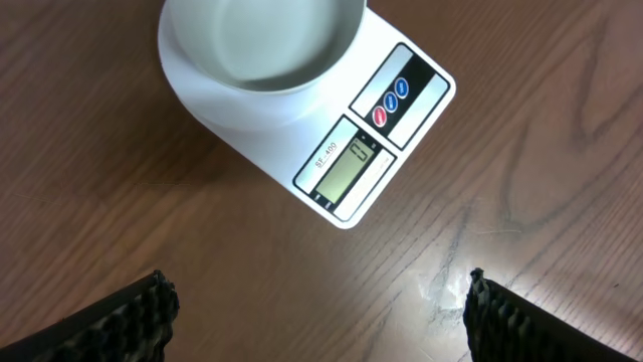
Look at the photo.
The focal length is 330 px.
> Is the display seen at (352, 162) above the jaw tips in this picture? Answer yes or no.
yes
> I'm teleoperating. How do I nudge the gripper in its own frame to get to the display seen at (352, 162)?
23 mm to the right, then 28 mm down, then 167 mm forward
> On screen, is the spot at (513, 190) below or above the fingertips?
above
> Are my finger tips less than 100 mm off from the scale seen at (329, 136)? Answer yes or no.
no
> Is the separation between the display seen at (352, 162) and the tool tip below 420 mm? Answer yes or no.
yes
